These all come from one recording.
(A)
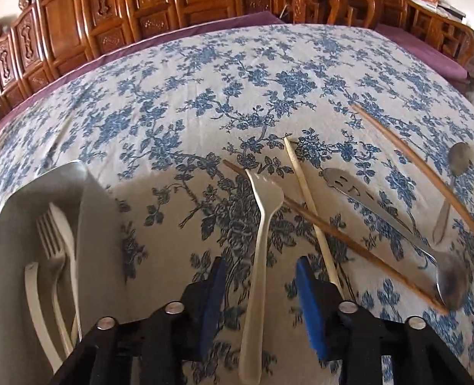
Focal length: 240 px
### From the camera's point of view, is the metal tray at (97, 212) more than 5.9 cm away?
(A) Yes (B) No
A

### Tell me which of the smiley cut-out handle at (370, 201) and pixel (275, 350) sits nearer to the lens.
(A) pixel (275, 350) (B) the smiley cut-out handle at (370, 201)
A

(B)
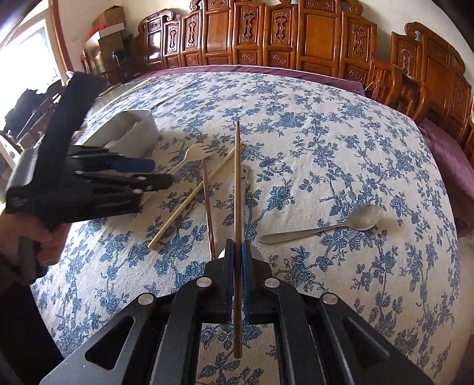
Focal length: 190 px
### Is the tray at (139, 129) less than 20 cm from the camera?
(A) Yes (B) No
B

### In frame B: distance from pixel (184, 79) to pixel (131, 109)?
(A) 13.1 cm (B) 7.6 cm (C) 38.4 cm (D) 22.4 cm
D

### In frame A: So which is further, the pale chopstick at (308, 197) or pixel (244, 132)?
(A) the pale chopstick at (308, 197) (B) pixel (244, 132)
B

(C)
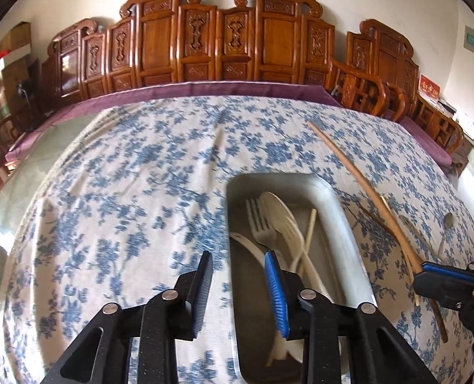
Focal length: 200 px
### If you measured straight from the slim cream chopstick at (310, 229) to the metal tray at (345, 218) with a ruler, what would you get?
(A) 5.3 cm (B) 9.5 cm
A

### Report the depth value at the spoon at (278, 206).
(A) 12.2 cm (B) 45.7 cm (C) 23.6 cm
C

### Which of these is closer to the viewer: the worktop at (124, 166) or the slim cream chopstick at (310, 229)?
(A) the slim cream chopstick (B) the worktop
A

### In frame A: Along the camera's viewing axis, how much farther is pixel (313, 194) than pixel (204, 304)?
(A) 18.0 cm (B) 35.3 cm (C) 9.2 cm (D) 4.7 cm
C

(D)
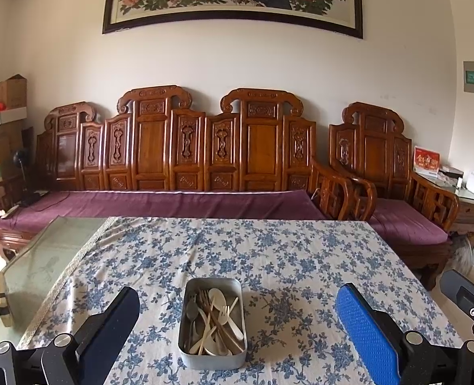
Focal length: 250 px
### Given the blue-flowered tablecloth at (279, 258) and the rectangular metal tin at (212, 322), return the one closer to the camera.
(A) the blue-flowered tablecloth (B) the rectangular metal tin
B

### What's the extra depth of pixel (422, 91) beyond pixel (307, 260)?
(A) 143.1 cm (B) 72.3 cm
B

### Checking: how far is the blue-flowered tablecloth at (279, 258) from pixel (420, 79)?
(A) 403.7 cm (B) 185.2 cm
B

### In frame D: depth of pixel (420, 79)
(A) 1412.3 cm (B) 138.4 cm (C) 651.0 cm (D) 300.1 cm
B

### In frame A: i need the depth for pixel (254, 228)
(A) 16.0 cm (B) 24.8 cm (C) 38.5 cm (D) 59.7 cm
A

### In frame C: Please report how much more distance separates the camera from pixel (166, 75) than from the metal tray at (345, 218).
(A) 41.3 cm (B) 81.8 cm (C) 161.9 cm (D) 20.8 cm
B

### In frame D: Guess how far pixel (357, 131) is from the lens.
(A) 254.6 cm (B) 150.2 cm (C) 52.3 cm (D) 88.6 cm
B

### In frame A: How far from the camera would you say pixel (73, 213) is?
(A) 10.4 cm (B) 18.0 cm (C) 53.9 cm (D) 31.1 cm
B

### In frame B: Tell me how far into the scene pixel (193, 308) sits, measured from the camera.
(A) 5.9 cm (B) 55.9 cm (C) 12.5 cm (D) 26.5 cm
A

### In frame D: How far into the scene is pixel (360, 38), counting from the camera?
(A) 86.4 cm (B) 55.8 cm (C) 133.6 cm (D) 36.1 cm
C

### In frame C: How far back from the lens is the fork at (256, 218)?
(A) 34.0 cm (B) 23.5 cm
B

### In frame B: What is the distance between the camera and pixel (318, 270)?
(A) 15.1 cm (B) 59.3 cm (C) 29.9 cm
A

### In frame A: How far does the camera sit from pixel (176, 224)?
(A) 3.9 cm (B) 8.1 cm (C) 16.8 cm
C

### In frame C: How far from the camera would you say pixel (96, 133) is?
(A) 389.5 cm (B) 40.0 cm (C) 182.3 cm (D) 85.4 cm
B

